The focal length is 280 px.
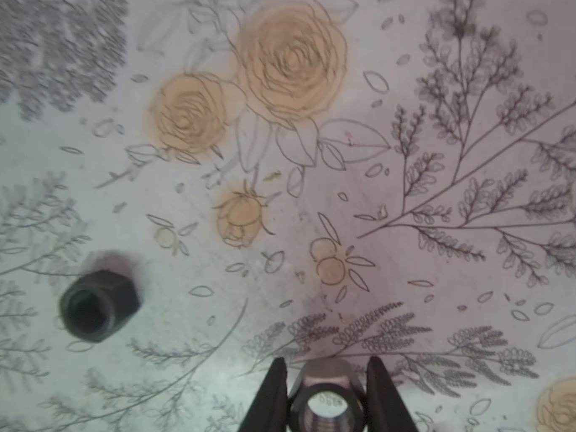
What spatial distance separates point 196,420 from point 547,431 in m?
0.139

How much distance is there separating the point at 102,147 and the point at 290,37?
81 mm

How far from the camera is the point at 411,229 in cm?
9.8

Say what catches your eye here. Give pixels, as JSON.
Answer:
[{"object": "silver hex nut", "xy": [325, 409]}]

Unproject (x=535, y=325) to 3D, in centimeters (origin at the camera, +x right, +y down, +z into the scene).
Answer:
(9.2, 3.8, 9.2)

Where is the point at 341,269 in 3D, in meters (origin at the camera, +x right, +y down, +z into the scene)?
(0.021, 0.019, 0.105)

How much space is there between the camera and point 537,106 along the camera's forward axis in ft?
0.284

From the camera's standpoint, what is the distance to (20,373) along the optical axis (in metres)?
0.135

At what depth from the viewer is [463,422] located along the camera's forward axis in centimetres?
10.1

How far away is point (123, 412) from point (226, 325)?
0.188 feet

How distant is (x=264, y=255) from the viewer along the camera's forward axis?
110 millimetres

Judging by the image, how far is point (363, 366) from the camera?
0.106 metres

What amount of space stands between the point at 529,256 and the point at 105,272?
159 mm

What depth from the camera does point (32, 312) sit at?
13.1 cm

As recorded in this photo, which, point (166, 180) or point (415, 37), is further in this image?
point (166, 180)

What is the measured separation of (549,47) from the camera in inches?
3.32

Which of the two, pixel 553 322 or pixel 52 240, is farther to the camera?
pixel 52 240
